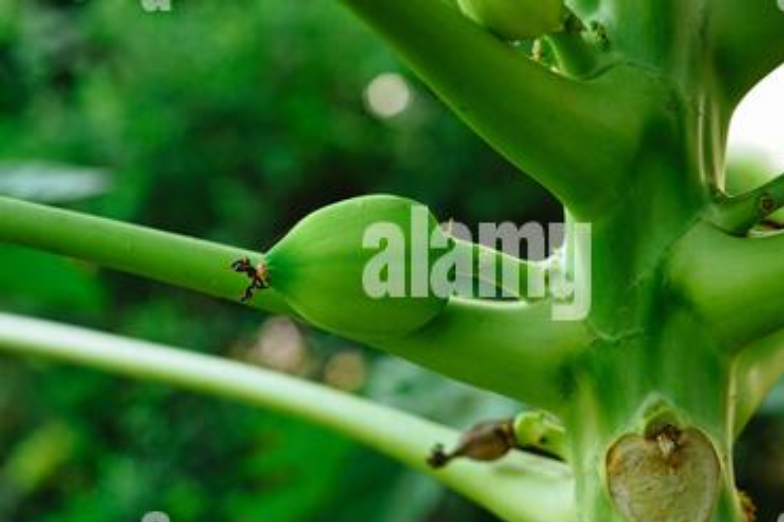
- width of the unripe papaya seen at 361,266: 40 millimetres
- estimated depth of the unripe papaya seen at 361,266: 557 millimetres
